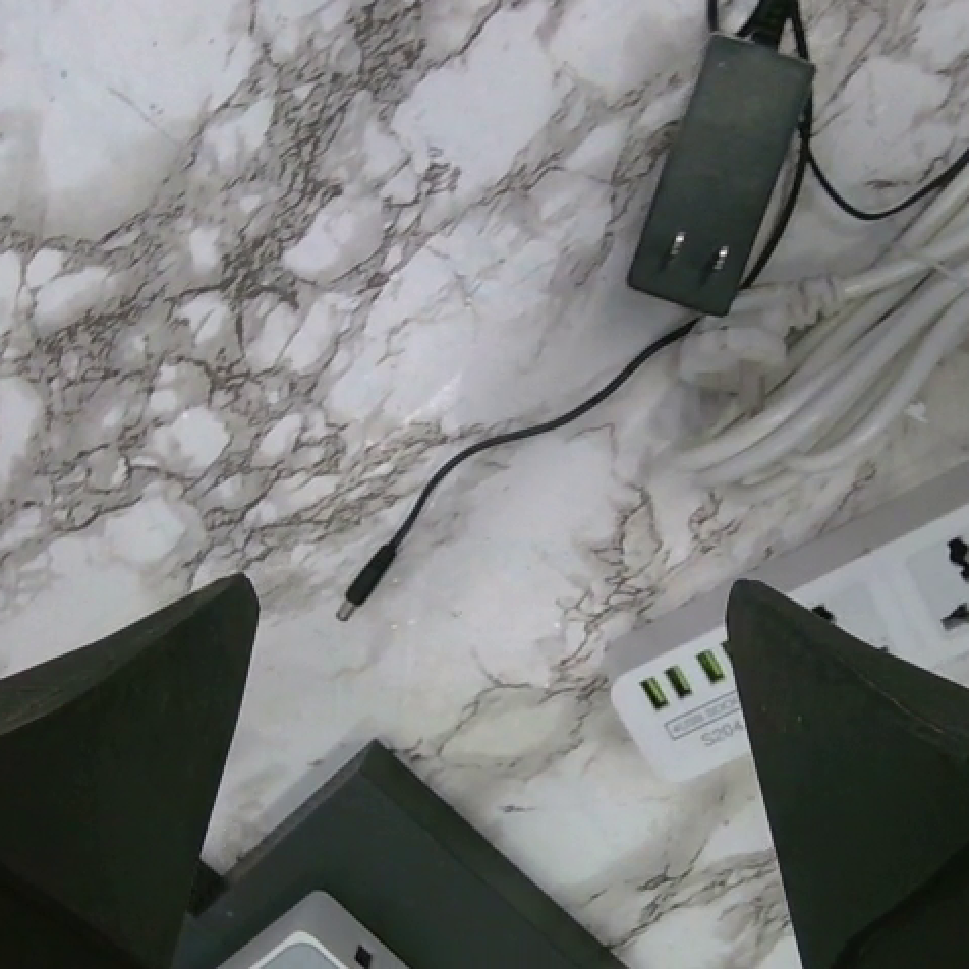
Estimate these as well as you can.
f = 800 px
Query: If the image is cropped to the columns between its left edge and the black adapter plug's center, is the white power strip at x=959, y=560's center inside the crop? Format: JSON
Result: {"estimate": "no"}
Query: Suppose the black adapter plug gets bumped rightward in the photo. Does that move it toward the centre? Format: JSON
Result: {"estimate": "no"}
